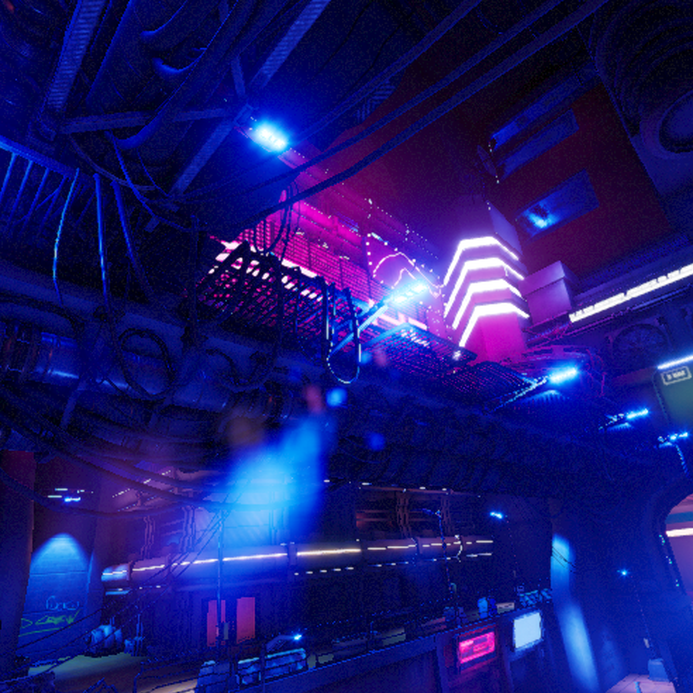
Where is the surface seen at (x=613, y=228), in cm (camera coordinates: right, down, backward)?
(2630, -1145, -4488)

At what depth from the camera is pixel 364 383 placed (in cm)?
1163

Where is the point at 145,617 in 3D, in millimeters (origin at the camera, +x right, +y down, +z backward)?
(-10935, 14812, -23793)

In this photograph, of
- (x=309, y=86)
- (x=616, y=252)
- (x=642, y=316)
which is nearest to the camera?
(x=309, y=86)

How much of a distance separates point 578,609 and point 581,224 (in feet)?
123

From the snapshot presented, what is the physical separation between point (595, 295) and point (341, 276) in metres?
22.9

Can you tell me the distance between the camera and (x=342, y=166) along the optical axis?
4902 cm

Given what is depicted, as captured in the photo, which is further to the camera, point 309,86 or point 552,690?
point 552,690

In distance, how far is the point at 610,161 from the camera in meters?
47.0

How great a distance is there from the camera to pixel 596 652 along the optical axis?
81.7ft

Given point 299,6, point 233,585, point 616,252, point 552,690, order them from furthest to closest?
point 616,252 > point 552,690 > point 233,585 > point 299,6

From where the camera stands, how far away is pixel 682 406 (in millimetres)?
28808

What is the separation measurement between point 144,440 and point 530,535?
104ft

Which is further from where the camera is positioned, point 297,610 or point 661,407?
point 661,407

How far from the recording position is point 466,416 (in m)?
15.1

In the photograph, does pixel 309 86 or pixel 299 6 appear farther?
pixel 309 86

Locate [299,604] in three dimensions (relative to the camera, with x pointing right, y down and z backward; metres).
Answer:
(-2.39, 13.15, -22.10)

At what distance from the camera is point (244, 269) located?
22.3ft

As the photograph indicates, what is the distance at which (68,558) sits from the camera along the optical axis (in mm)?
26964

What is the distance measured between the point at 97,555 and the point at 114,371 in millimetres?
25671

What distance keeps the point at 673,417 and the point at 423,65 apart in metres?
54.6

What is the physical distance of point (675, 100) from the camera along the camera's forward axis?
2985cm

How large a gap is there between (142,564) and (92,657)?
6.24 meters
